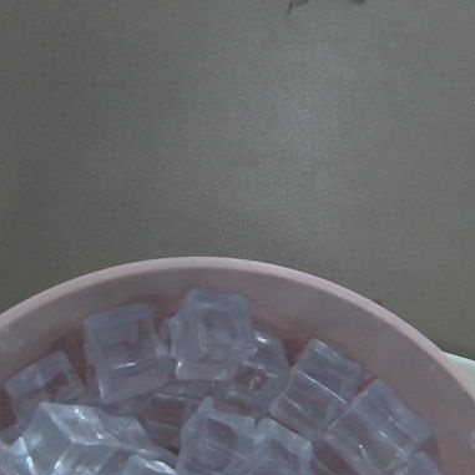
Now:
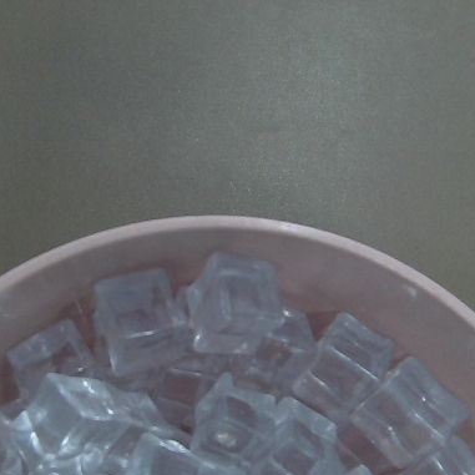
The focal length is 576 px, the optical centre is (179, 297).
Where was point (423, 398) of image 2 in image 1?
[390, 418]
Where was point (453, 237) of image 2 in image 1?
[425, 261]
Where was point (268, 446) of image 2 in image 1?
[247, 466]
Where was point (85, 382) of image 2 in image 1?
[76, 409]
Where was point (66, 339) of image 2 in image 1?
[59, 369]
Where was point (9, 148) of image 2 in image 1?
[5, 187]
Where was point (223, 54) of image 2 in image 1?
[205, 93]
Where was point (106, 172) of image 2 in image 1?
[97, 207]
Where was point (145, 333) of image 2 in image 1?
[128, 364]
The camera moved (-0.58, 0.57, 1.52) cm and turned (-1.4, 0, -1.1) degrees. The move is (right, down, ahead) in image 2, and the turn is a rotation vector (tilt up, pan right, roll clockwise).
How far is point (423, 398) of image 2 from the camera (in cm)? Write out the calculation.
Match in image 1: (390, 418)
Lens distortion: small
Without the rotation = (390, 418) rotated by (1.4, 0, 1.1) degrees = (387, 407)
Disparity in x = 387 - 423 = -36 px
Pixels from centre = 387 - 179 = 208 px
Depth = (focal length × move right - pixels from centre × move ahead) / disparity = (576 × (-0.58) - 208 × 1.52) / (-36) = (-334.08 - 316.16) / (-36) = -650.24 / (-36) = 18.1 cm
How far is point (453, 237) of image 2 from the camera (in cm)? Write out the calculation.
Match in image 1: (425, 261)
Lens distortion: small
Without the rotation = (425, 261) rotated by (1.4, 0, 1.1) degrees = (426, 252)
Disparity in x = 426 - 453 = -27 px
Pixels from centre = 426 - 179 = 247 px
Depth = (focal length × move right - pixels from centre × move ahead) / disparity = (576 × (-0.58) - 247 × 1.52) / (-27) = (-334.08 - 375.44) / (-27) = -709.52 / (-27) = 26.3 cm
